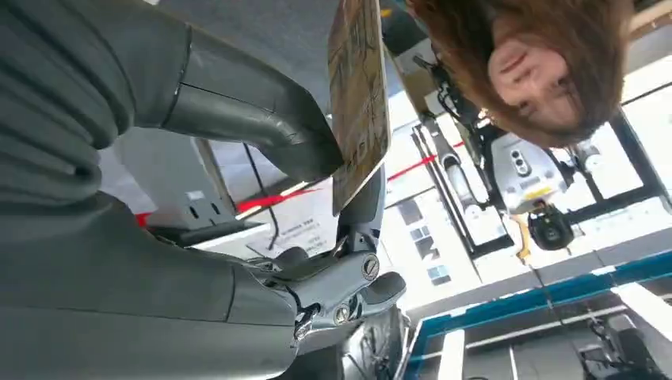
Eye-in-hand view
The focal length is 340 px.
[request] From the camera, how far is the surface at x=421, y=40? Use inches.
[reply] It's roughly 111.1 inches from the lens.
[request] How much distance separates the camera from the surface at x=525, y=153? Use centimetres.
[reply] The camera is 155.5 centimetres from the surface at x=525, y=153.
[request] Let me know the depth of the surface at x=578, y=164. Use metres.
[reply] 1.552 metres from the camera.
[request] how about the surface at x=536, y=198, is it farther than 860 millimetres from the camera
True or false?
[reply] true
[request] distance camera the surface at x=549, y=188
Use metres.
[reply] 1.547 metres from the camera.
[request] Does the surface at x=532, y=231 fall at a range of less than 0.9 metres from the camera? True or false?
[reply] false
